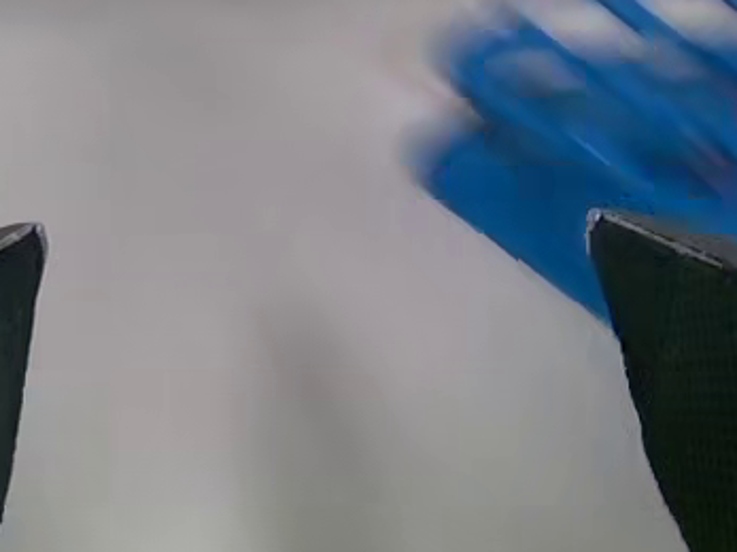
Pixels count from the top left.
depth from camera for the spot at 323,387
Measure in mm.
209 mm
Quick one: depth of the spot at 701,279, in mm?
83 mm
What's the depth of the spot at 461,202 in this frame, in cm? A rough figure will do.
26 cm
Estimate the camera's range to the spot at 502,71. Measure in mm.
242 mm
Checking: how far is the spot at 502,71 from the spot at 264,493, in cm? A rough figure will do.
13 cm
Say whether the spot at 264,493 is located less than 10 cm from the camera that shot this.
no
